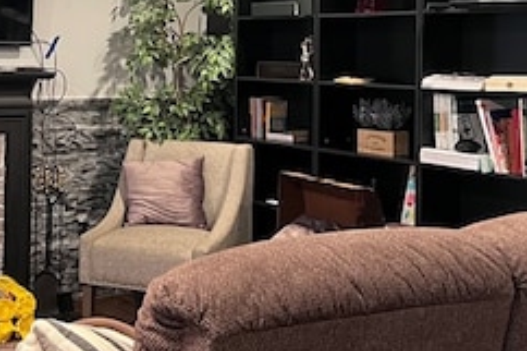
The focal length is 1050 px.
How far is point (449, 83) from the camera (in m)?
4.426
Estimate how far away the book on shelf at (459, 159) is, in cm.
440.6
